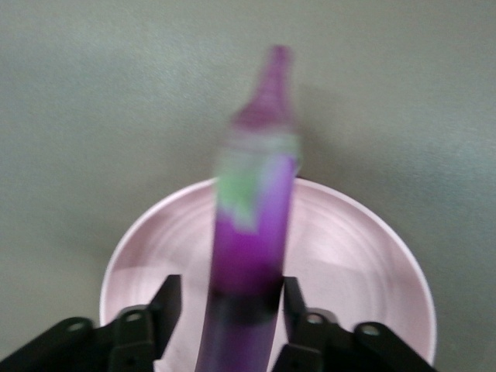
Operator: In the tool frame, what is the left/right and up/down move toward the eggplant @ (252,233)?
A: right: 1.1 cm, up: 4.5 cm B: right: 1.1 cm, down: 4.5 cm
Robot: A
